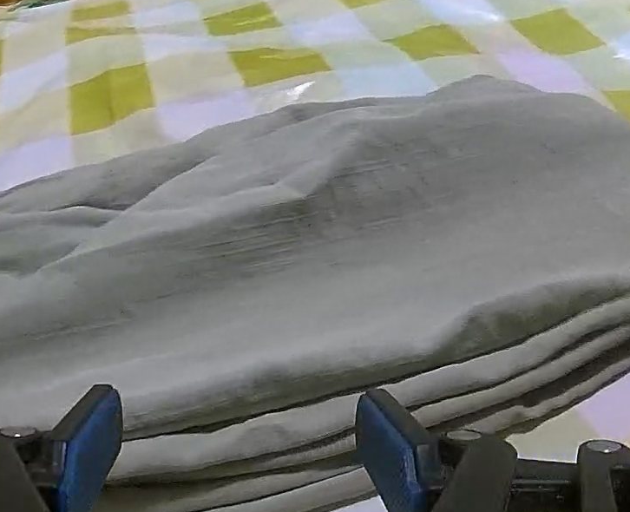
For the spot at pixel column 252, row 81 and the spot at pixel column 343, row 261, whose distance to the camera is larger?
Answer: the spot at pixel column 252, row 81
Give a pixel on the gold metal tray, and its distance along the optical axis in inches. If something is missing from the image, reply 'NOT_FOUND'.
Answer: NOT_FOUND
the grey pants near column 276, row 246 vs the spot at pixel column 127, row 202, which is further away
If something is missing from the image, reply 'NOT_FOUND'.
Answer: the spot at pixel column 127, row 202
